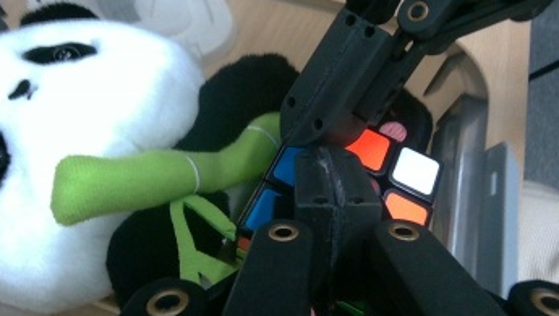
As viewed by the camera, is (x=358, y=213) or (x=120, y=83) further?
(x=120, y=83)

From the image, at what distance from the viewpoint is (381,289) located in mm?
65

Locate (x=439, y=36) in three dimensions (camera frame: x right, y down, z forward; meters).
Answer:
(0.040, -0.031, 0.088)

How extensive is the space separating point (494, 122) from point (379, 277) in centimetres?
27.0

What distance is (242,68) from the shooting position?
0.543 feet

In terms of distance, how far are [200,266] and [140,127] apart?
0.063m

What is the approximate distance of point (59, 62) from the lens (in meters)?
0.143

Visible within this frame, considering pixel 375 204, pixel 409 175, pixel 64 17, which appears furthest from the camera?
pixel 64 17

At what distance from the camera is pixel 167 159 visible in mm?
112

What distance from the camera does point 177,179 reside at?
0.112m

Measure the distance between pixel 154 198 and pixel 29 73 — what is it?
7.6 cm

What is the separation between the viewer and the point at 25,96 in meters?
0.130

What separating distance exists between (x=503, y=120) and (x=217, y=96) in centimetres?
24.0

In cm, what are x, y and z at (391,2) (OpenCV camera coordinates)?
(3.3, -4.6, 10.3)

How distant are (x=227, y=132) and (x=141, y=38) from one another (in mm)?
62

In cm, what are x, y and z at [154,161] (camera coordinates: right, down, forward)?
(-3.8, 0.1, 11.0)

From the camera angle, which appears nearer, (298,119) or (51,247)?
(298,119)

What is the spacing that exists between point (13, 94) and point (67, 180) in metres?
0.062

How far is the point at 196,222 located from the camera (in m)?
0.115

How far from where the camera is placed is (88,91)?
132 millimetres

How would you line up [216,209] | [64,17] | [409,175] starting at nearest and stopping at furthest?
[409,175]
[216,209]
[64,17]

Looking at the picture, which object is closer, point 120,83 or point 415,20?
point 415,20

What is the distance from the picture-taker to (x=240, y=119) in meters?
0.155
